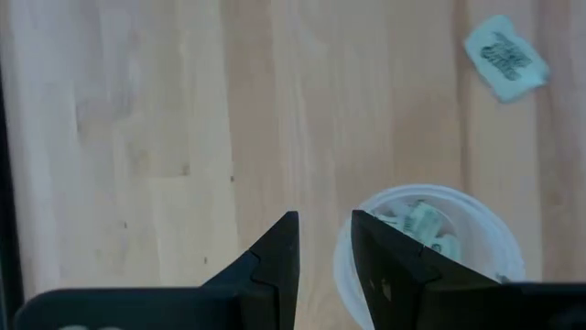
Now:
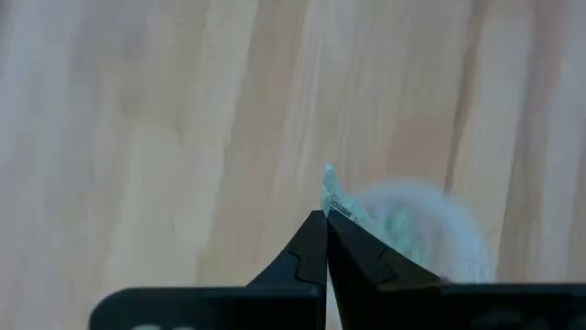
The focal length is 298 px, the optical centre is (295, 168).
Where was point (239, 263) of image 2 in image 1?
hidden
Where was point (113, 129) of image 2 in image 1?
[128, 176]
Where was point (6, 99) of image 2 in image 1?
[37, 170]
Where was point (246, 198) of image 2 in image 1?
[262, 214]
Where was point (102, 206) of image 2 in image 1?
[139, 248]
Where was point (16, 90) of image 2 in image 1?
[41, 160]
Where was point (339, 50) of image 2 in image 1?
[315, 38]
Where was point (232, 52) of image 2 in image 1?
[210, 72]
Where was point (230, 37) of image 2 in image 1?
[204, 56]
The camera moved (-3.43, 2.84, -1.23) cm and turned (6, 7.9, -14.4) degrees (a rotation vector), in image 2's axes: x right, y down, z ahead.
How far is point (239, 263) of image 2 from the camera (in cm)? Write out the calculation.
Same point in image 1: hidden, so can't triangulate
Depth by eye: about 25.9 cm
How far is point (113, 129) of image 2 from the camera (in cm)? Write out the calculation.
Same point in image 1: (128, 176)
Lens distortion: small
With the camera's turn undone = (128, 176) rotated by (-6, -7.9, 14.4) degrees = (69, 158)
Disparity in x = 69 - 113 = -44 px
Pixels from centre = 69 - 295 = -226 px
Depth = (focal length * move right - pixels from centre * move ahead) / disparity = (298 * (-3.43) - (-226) * (-1.23)) / (-44) = (-1022.14 - 277.98) / (-44) = -1300.12 / (-44) = 29.5 cm
